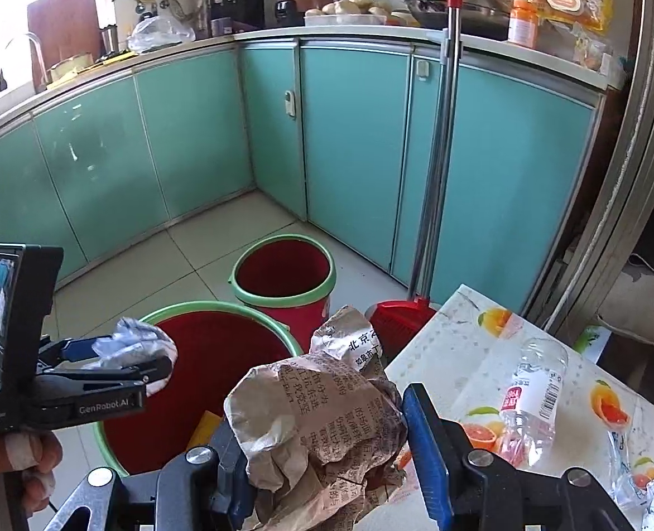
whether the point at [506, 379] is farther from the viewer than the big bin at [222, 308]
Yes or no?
no
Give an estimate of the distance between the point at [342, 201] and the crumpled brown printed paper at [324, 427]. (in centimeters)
107.2cm
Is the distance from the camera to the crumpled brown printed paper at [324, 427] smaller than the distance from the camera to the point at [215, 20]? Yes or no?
yes
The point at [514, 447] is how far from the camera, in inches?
10.0in
